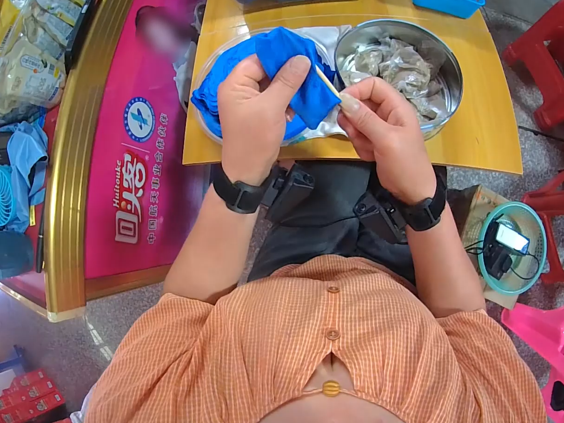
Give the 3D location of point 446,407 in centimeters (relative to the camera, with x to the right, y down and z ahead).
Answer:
(13.4, 14.6, 15.5)

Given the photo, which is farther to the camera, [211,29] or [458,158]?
[211,29]

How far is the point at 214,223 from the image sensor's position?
0.300 metres

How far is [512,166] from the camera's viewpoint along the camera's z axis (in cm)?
35.5

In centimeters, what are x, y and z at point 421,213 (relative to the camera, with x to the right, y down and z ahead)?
(14.1, 0.0, 26.4)

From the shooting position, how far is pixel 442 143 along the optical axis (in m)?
0.393

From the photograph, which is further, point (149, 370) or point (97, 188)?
point (97, 188)

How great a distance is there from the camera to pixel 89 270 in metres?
0.368

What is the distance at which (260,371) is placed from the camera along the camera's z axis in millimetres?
204

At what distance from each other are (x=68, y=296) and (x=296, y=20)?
61.1cm

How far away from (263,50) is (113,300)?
4.022ft

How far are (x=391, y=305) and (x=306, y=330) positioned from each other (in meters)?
0.093

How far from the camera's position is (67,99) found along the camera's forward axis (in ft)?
0.979

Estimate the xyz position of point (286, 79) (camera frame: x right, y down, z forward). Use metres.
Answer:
(0.006, -0.114, 0.228)

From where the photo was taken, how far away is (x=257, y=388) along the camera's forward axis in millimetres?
189

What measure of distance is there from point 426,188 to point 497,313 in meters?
0.867

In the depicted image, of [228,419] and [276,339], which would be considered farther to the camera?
[276,339]

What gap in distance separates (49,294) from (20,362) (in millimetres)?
1908

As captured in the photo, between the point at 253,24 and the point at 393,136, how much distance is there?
435mm

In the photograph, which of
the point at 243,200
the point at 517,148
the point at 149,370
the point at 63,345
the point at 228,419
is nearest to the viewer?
the point at 228,419

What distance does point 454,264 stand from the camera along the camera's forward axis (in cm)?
28.7

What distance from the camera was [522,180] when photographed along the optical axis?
73.7cm

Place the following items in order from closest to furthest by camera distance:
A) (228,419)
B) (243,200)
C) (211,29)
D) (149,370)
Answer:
1. (228,419)
2. (149,370)
3. (243,200)
4. (211,29)
